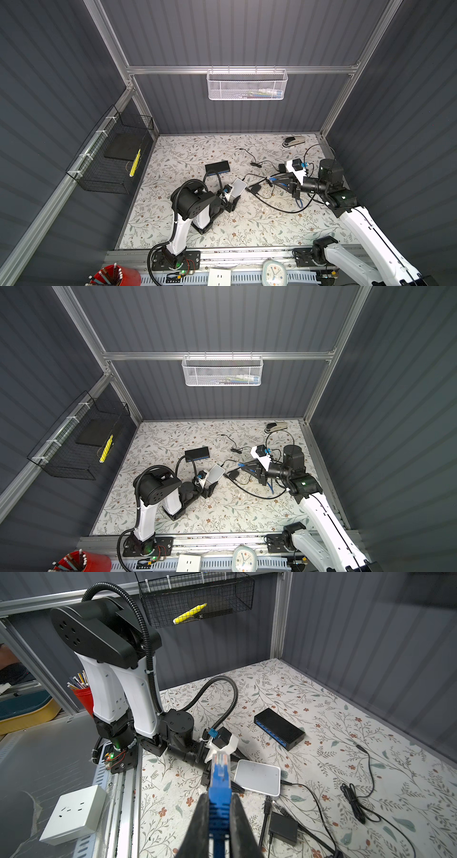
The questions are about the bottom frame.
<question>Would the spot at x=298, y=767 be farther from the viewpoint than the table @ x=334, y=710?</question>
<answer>nope</answer>
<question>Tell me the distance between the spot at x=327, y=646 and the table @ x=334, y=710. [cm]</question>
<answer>25.1 centimeters</answer>
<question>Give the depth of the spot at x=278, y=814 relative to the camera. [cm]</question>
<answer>31.8 centimeters</answer>
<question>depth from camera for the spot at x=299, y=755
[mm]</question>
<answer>434 millimeters</answer>
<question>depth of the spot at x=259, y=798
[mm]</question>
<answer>366 millimeters</answer>
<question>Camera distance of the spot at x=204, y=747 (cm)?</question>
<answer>38.3 centimeters</answer>
